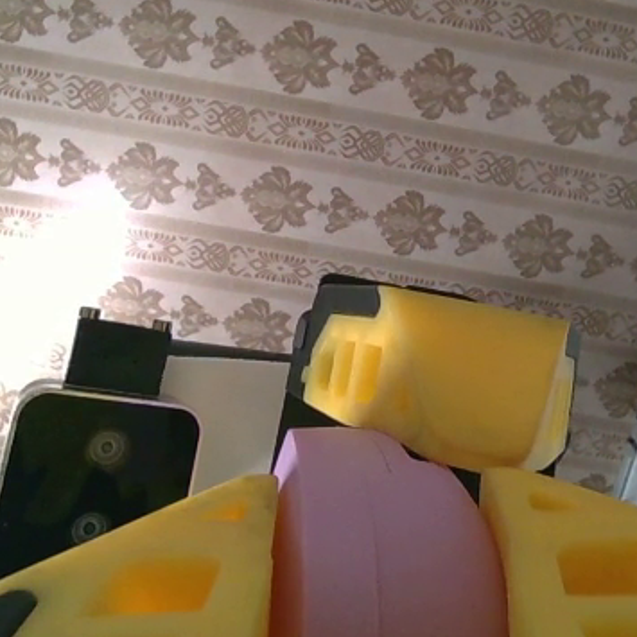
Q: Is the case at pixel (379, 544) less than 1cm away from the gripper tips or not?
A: no
